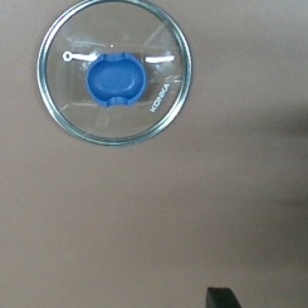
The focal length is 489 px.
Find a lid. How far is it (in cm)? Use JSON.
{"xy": [114, 71], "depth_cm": 49.8}
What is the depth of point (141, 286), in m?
0.628
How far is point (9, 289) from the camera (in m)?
0.633
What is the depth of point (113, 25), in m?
0.542
